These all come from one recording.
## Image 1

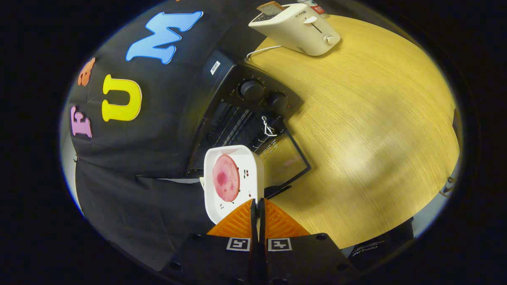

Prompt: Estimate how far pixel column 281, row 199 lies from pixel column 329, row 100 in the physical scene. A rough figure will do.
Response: 0.28 m

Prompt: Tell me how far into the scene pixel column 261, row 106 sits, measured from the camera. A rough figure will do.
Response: 0.24 m

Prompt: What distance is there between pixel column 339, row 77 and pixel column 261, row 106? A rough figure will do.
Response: 0.20 m

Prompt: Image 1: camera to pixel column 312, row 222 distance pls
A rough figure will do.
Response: 0.21 m

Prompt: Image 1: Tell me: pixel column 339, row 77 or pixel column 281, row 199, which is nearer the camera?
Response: pixel column 339, row 77

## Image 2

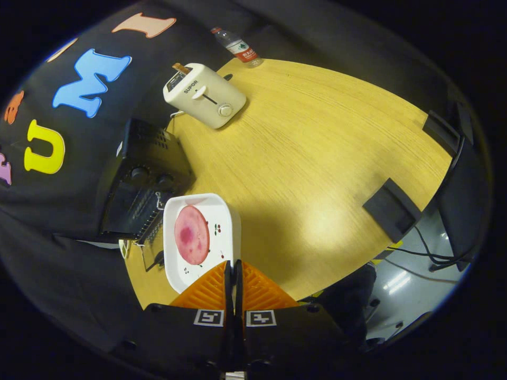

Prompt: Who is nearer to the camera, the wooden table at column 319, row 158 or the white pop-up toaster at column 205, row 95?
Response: the wooden table

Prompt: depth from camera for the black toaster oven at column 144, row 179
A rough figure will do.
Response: 0.31 m

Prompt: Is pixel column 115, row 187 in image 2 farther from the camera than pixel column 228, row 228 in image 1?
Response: yes

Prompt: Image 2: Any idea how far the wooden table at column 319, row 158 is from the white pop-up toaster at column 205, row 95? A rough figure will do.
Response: 0.27 m

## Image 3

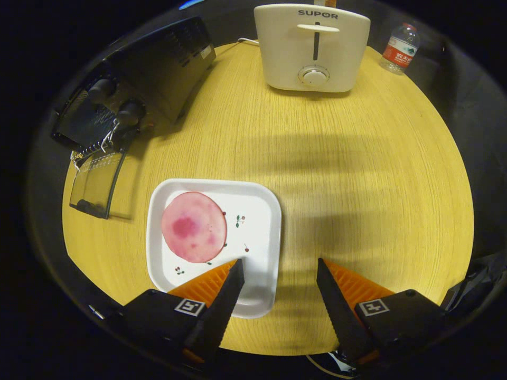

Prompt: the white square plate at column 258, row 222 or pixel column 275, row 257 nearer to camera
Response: pixel column 275, row 257

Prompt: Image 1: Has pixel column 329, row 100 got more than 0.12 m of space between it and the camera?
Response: yes

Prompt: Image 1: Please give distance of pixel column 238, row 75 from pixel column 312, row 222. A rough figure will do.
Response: 0.33 m

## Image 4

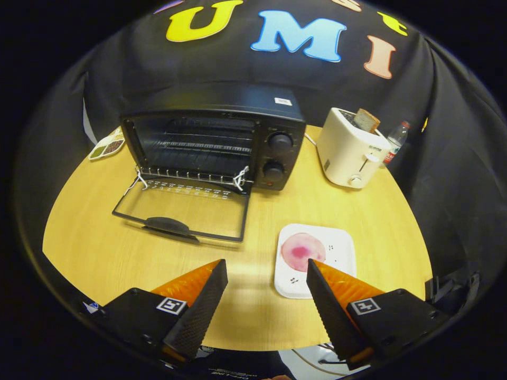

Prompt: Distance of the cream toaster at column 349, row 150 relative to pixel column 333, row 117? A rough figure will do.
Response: 0.14 m

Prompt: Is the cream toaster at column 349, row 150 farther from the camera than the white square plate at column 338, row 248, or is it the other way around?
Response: the cream toaster

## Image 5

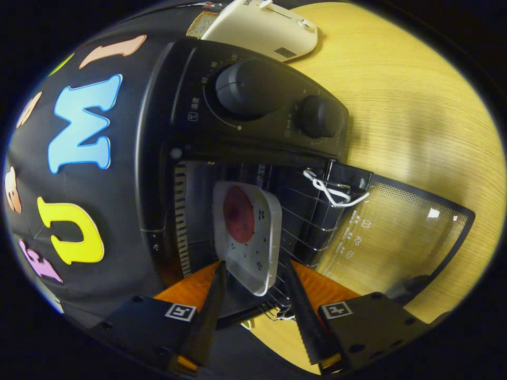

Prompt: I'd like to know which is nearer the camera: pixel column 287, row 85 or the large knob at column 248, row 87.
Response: the large knob at column 248, row 87

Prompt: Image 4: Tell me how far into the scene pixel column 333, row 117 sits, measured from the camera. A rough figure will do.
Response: 0.39 m

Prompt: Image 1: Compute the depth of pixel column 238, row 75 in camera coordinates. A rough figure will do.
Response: 0.18 m

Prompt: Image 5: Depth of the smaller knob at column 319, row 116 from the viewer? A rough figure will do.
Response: 0.10 m

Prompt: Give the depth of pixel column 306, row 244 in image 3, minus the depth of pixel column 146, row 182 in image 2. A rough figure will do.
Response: -0.18 m

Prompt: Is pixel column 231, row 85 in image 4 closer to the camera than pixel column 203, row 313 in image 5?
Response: no

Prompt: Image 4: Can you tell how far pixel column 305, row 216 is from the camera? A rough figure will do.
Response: 0.33 m

